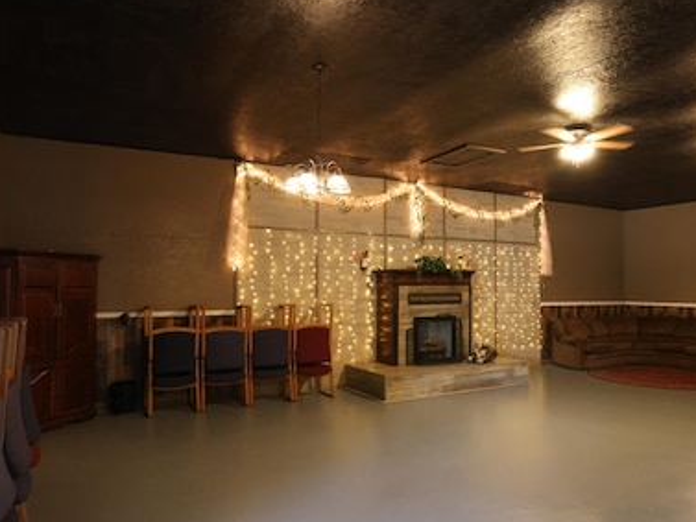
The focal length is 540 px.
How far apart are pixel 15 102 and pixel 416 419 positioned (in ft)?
15.2

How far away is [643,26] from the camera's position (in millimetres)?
3232

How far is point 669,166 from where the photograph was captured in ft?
22.4

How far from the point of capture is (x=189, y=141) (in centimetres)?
596

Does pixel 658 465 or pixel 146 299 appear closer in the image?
pixel 658 465

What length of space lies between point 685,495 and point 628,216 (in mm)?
8223

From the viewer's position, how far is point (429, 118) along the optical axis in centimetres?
503

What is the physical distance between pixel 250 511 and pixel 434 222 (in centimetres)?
560

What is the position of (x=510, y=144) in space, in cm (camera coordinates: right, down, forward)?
(178, -126, 586)

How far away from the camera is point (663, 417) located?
17.5 ft

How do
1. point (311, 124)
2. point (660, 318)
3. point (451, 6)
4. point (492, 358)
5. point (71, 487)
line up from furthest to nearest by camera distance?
point (660, 318)
point (492, 358)
point (311, 124)
point (71, 487)
point (451, 6)

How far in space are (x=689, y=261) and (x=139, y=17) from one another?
9.61m

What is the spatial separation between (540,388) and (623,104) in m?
3.94

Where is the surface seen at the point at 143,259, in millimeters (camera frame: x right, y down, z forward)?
(-2302, -11, 6307)

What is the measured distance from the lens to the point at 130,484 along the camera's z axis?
148 inches

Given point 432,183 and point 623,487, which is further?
point 432,183

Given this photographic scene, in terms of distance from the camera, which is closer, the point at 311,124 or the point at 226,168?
the point at 311,124

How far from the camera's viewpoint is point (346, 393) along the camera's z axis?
680cm

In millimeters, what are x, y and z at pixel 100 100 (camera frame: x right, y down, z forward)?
(-2066, -1342, 4761)

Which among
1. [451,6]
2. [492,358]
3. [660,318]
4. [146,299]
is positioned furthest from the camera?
[660,318]

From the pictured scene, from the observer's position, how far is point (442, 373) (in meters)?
6.80

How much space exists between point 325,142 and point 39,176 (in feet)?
9.86

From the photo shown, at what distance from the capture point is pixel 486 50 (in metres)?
3.60
